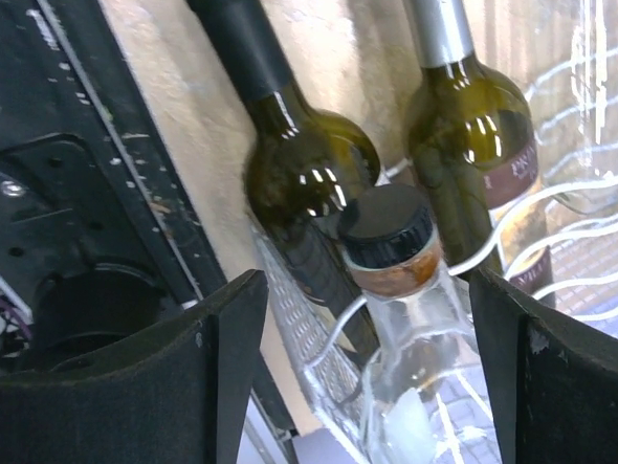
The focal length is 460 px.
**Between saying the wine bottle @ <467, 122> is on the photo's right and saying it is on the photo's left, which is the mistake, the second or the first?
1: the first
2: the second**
2

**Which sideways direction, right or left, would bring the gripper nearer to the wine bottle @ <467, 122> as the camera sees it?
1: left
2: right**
2

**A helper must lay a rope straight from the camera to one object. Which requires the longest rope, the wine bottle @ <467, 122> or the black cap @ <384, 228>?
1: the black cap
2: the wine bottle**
2

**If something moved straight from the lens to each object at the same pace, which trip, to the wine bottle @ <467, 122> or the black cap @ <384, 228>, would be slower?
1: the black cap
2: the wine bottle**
2

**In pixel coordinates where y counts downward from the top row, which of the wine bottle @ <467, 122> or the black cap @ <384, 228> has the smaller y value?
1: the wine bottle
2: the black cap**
1

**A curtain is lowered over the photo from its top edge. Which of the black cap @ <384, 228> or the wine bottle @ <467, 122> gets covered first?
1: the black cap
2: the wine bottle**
2

